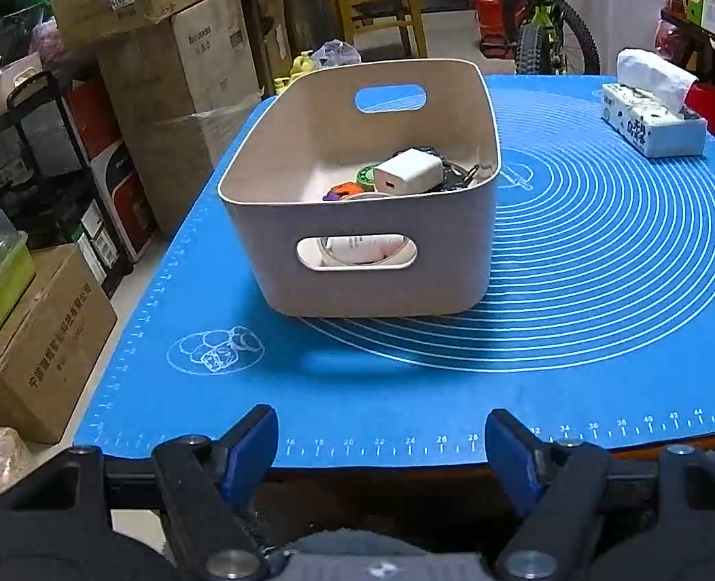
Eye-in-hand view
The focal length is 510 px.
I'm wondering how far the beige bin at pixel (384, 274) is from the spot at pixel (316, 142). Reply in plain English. As the crow flies, the spot at pixel (316, 142) to the beige bin at pixel (384, 274) is 27.7 cm.
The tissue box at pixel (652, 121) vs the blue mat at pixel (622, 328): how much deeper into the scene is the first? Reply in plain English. The distance from the camera to the tissue box at pixel (652, 121) minus the distance to the blue mat at pixel (622, 328) comes out to 14.8 cm.
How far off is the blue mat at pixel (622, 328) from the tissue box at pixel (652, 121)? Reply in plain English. Going straight from the tissue box at pixel (652, 121) to the blue mat at pixel (622, 328) covers 30.4 cm.
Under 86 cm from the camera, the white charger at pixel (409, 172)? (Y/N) Y.
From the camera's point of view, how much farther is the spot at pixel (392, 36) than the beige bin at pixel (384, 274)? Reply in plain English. Behind the beige bin at pixel (384, 274), at a greater camera distance, sits the spot at pixel (392, 36), by 235.2 cm.
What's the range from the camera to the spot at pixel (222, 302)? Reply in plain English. Measured from the camera, the spot at pixel (222, 302) is 43.4 cm away.
